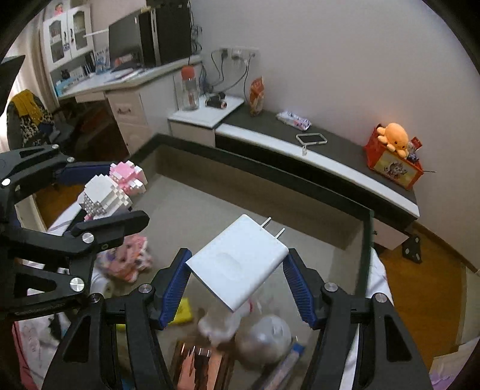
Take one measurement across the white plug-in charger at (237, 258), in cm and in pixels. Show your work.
Actual size ~ 3.8 cm
Edges: (216, 236), (262, 283)
Apparent size = sqrt((262 - 216)**2 + (283 - 236)**2) = 66 px
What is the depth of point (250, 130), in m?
0.875
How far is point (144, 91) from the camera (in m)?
0.669
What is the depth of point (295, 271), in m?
0.090
